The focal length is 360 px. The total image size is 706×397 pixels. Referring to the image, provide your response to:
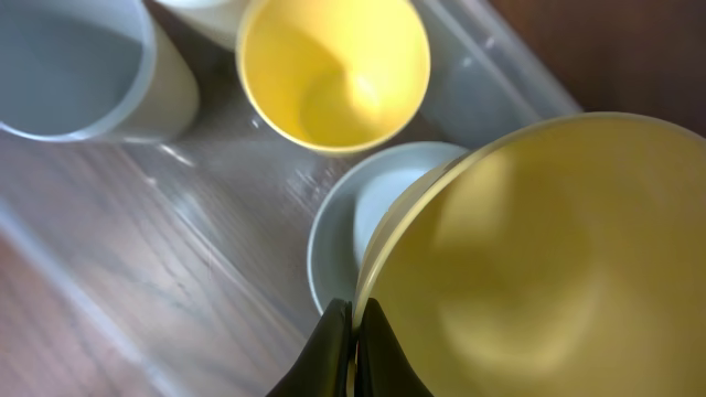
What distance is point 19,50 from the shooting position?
0.155 metres

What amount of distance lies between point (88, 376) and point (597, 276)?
0.294 meters

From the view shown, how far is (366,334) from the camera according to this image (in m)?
0.071

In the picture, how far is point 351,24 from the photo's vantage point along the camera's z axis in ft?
0.532

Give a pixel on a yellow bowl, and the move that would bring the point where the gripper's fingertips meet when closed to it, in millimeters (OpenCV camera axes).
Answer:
(519,254), offset (64, -13, 39)

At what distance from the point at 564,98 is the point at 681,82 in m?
0.082

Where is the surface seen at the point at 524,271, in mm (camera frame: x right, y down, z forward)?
(66, 28, 135)

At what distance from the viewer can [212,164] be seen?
0.230 metres

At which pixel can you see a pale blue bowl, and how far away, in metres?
[337,226], 0.215 metres

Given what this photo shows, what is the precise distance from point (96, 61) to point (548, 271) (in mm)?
248

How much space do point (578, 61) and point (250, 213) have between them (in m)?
0.240

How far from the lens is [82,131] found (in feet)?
0.463

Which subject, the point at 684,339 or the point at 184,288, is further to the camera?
the point at 184,288

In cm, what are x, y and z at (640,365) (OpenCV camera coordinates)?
(10.4, 6.0, 12.6)

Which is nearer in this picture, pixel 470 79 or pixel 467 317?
pixel 467 317

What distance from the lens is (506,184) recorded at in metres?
0.123

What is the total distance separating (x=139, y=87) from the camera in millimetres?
142

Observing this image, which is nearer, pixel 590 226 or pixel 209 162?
pixel 590 226

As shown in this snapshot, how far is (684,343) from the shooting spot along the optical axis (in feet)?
0.397
